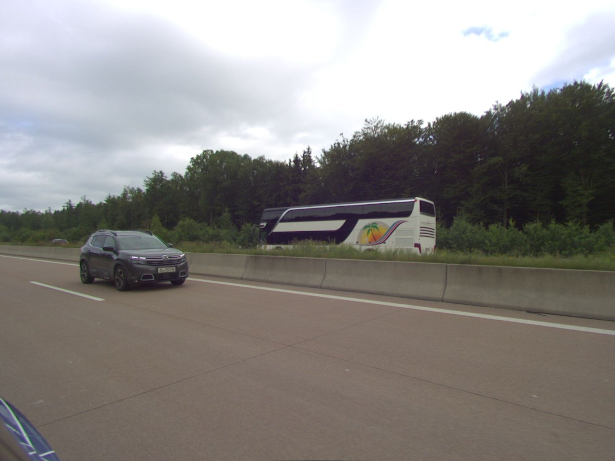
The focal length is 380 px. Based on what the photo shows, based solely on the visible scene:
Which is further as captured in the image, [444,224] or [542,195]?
[542,195]

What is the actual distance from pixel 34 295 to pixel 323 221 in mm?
18195

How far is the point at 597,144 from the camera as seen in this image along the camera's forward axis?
176 ft

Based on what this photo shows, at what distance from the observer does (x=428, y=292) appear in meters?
8.47

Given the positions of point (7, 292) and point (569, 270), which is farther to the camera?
point (7, 292)

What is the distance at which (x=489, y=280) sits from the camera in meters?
7.76

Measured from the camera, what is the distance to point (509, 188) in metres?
58.2

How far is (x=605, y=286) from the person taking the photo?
649 centimetres

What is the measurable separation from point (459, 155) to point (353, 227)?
45875 mm

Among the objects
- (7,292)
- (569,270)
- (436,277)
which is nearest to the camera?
(569,270)

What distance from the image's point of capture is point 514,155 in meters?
56.4

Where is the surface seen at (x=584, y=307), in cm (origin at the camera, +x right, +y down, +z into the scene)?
(485, 130, 655)

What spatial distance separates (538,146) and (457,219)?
4536 centimetres

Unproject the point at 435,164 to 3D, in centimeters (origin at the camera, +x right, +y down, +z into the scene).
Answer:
(2310, -1163, 6840)

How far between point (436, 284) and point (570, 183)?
56.1 metres

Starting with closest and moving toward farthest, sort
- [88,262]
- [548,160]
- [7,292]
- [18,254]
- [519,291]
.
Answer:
1. [519,291]
2. [7,292]
3. [88,262]
4. [18,254]
5. [548,160]

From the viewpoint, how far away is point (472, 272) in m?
8.05

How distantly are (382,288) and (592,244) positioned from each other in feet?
127

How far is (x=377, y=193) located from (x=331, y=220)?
2031 inches

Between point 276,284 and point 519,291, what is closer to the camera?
point 519,291

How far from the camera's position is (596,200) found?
194 feet

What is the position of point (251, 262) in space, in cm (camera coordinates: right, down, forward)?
(-184, 104, 1293)

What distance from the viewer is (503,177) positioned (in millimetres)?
59618
